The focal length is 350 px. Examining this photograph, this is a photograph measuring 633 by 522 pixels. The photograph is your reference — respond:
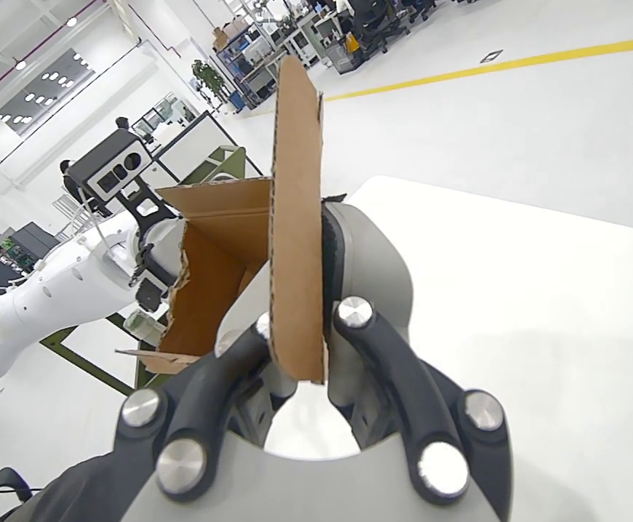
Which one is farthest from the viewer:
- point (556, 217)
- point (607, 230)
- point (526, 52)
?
point (526, 52)

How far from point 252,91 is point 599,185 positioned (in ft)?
12.30

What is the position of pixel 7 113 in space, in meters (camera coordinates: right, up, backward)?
(-4.163, 1.965, -4.393)

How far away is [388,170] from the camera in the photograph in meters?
1.71

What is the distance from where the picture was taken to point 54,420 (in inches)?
84.54

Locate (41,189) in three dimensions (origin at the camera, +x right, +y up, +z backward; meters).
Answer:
(-3.705, 0.957, -4.583)

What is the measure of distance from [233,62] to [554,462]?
4324 millimetres

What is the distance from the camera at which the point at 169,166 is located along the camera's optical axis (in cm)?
142.9

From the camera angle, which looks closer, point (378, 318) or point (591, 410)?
point (378, 318)

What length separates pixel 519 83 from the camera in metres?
1.51

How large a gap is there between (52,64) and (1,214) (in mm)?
2127

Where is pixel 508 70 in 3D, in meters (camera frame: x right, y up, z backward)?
(0.990, 0.987, -1.638)

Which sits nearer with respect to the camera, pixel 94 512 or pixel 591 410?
pixel 591 410

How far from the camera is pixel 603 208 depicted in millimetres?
938

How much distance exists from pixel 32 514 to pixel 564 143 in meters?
1.72

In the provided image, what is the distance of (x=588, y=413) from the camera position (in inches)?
10.02

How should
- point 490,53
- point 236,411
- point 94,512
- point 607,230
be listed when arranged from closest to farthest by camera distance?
point 236,411, point 607,230, point 94,512, point 490,53

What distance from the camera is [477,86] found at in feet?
5.59

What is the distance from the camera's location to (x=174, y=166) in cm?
143.2

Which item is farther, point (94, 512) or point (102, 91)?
point (102, 91)

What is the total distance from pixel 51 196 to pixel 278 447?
18.467 feet

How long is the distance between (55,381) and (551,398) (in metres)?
3.17

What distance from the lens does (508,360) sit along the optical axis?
12.54 inches
